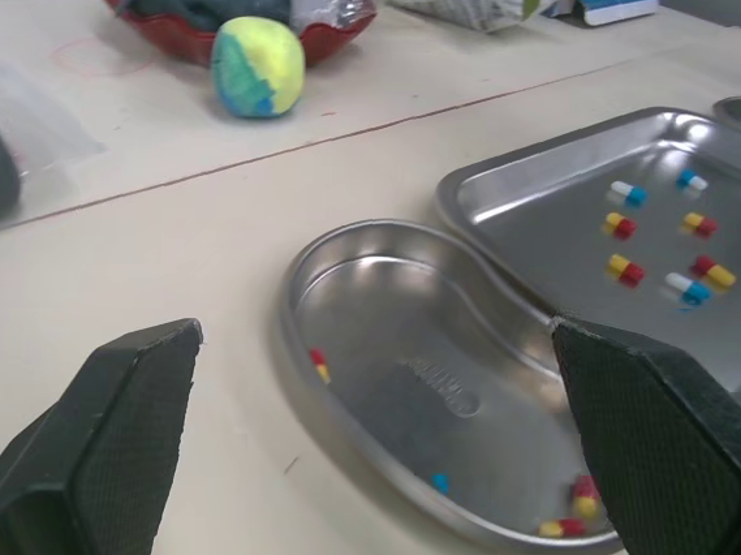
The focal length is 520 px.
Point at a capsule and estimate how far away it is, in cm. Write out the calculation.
Position in the image: (636, 196)
Opposite edges: (611, 188), (644, 199)
Apparent size = √((644 − 611)² + (199 − 188)²) = 35 px
Actual size ≈ 2.2 cm
Distance from the camera = focal length × actual size / apparent size = 520 × 2.2 / 35 = 32.7 cm
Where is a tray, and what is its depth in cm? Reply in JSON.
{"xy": [444, 388], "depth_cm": 22.3}
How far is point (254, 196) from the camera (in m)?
0.306
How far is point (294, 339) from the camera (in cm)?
20.7
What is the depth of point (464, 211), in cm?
28.8
